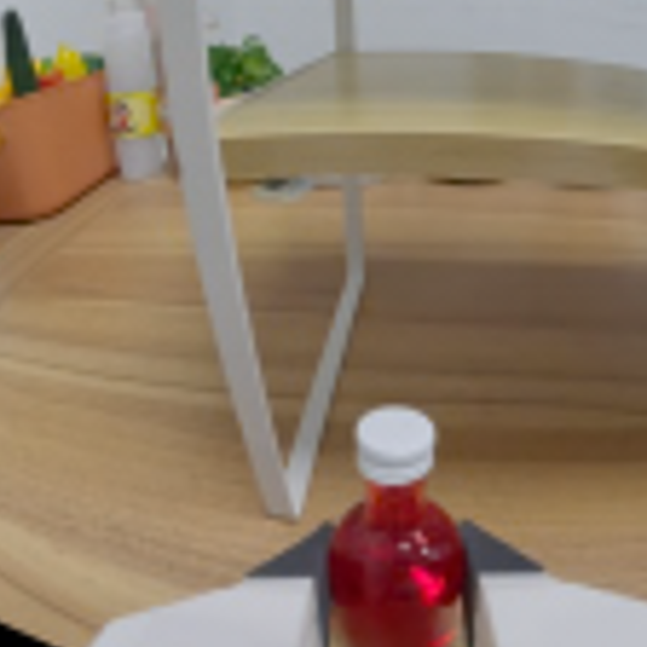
Depth-wise, how much farther is the orange pot seen at (37, 141) than the wooden shelf seen at (574, 124)?
Approximately 37.0 centimeters
Camera-to-spot at pixel (632, 60) range?
Approximately 144.8 centimeters
What's the camera depth reading for the spot at pixel (268, 488)?
Approximately 19.1 centimeters
What is the depth value of the wooden bench seen at (574, 361)?
Approximately 26.6 centimeters
